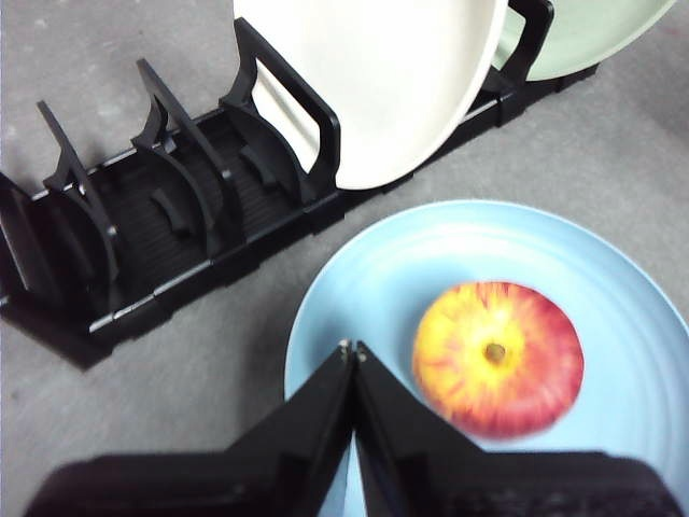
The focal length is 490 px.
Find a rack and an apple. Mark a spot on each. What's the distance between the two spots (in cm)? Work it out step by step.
Rack: pixel (178, 241), depth: about 28.9 cm
Apple: pixel (498, 355), depth: about 21.9 cm
Offset in the image plane: about 17.7 cm
Depth offset = 28.9 - 21.9 = 7.0 cm
Distance = sqrt(offset in the image plane^2 + depth offset^2) = sqrt(17.7^2 + 7.0^2) = 19.0 cm
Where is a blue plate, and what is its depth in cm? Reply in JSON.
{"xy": [374, 290], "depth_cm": 27.8}
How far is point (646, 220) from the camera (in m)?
0.306
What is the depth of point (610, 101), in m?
0.359
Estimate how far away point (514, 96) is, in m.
0.330
